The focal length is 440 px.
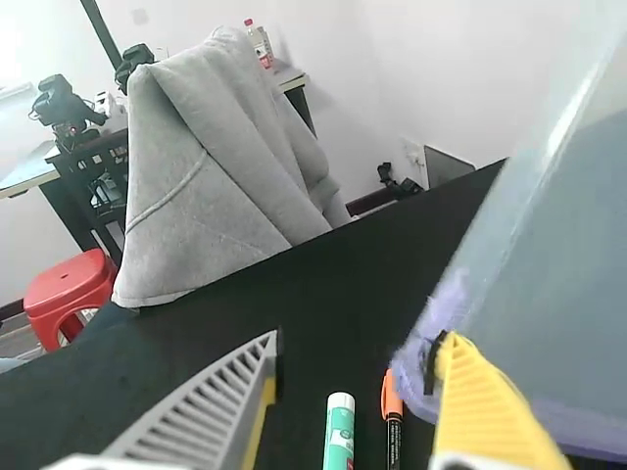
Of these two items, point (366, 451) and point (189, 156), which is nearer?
point (366, 451)

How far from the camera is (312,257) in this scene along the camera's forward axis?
50.6 cm

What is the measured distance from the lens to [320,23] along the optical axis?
173.0cm

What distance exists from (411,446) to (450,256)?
7.93 inches

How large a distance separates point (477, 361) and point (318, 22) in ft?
5.978

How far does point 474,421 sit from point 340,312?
32.9 cm

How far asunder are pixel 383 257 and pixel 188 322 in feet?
0.715

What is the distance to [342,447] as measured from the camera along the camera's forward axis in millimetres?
290

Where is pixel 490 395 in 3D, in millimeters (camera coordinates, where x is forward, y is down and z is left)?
(98, 36, -41)

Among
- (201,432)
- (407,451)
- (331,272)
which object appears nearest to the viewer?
(201,432)

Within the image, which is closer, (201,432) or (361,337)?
(201,432)

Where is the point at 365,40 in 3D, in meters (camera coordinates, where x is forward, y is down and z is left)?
(1.758, -0.746, -0.248)

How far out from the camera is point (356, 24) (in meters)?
1.723

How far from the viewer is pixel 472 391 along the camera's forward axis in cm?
10.2

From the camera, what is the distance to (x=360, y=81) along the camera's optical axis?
184.7 centimetres

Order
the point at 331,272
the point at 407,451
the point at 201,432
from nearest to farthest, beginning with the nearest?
the point at 201,432 → the point at 407,451 → the point at 331,272

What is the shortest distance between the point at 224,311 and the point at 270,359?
37.7 cm

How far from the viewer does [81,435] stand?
386 mm

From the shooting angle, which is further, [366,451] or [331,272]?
[331,272]

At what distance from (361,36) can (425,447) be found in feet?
5.635

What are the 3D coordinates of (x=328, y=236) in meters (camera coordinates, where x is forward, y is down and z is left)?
(0.530, 0.007, -0.031)

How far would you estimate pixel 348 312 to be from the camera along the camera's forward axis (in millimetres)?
417

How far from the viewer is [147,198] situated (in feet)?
1.682
